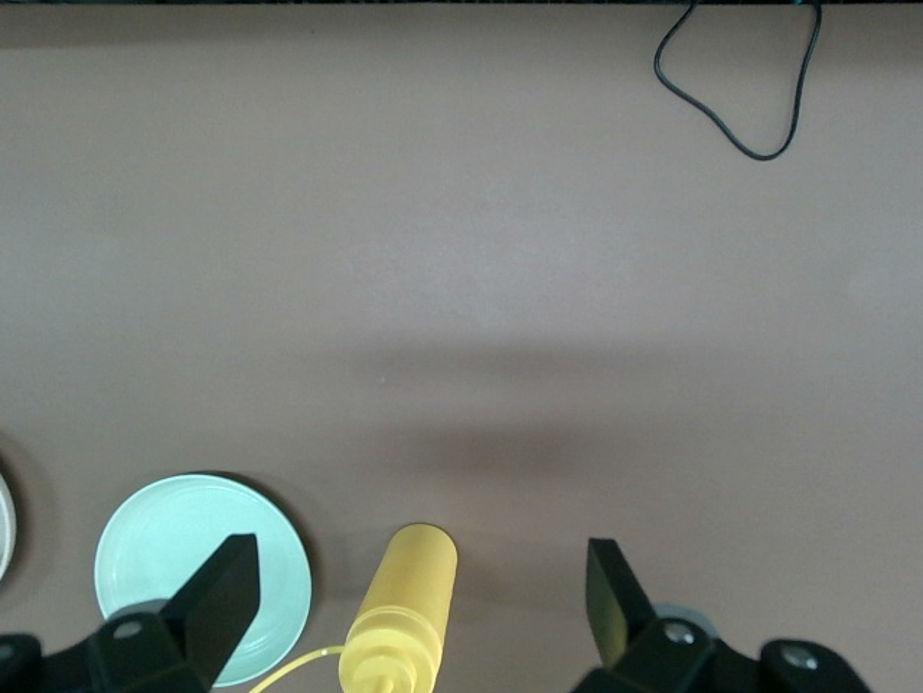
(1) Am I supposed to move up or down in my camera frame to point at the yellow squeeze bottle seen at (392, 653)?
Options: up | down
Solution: down
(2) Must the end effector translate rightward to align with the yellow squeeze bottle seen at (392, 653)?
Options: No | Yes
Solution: No
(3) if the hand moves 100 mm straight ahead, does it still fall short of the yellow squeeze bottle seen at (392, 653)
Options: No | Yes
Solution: Yes
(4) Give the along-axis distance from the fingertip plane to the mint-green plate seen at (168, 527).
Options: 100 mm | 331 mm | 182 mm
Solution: 331 mm
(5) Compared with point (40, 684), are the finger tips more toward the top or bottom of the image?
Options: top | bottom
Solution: top
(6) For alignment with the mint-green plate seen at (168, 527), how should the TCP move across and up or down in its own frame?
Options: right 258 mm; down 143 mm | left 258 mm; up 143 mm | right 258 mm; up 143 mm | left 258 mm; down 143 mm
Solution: left 258 mm; down 143 mm
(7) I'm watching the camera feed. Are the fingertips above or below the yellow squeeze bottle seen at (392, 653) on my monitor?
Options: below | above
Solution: above
